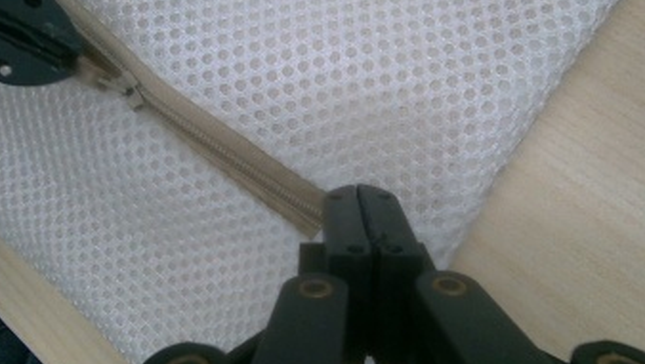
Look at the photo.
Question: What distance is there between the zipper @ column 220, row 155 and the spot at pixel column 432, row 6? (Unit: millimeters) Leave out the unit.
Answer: 71

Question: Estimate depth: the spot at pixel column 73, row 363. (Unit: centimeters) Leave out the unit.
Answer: 13.1

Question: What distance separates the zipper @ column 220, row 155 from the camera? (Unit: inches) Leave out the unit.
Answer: 4.6

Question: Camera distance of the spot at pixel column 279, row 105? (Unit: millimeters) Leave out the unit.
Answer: 116

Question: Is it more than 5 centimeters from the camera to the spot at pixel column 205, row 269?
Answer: Yes

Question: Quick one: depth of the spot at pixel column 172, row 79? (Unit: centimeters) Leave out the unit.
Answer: 12.2

